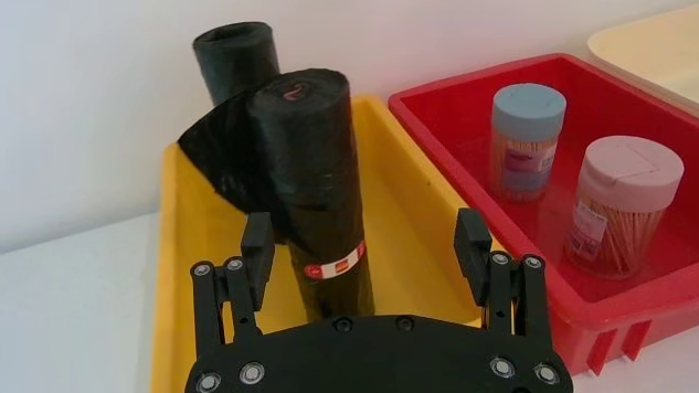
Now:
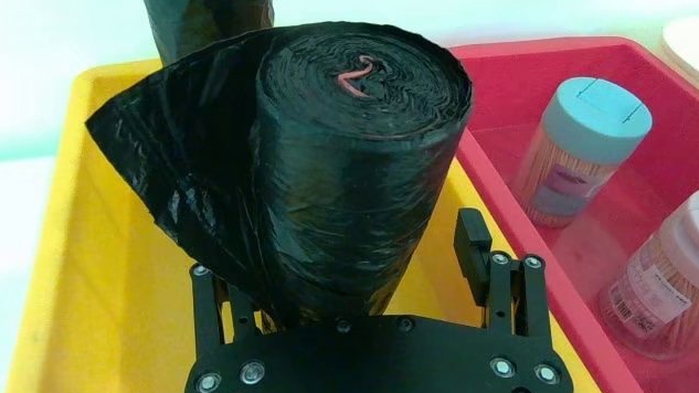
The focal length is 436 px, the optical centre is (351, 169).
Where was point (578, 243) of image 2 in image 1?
[548, 211]
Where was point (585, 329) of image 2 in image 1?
[511, 236]
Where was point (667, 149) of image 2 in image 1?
[610, 128]
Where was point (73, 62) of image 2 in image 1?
[161, 142]
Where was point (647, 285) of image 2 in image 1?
[581, 217]
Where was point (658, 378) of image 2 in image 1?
[614, 292]
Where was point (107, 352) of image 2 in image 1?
hidden
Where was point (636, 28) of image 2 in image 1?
[581, 43]
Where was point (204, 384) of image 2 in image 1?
on the gripper
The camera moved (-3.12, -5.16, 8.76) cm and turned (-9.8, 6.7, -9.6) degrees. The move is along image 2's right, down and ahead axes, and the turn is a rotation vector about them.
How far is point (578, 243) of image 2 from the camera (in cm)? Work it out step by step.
Same point in image 1: (548, 211)
Lens distortion: small
Without the rotation = (548, 211) rotated by (9.8, -6.7, 9.6) degrees = (485, 163)
Parallax in x = 485 − 578 = -93 px
Pixels from centre = 485 − 351 = 134 px
Depth = (focal length × move right − pixels from centre × move ahead) / parallax = (436 × (-3.12) − 134 × 8.76) / (-93) = (-1360.32 − 1173.84) / (-93) = -2534.16 / (-93) = 27.2 cm
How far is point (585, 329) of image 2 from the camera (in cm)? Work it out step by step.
Same point in image 1: (511, 236)
Lens distortion: small
Without the rotation = (511, 236) rotated by (9.8, -6.7, 9.6) degrees = (447, 180)
Parallax in y = 180 − 329 = -149 px
Pixels from centre = 180 − 169 = 11 px
Depth = (focal length × move down − pixels from centre × move ahead) / parallax = (436 × (-5.16) − 11 × 8.76) / (-149) = (-2249.76 − 96.36) / (-149) = -2346.12 / (-149) = 15.7 cm
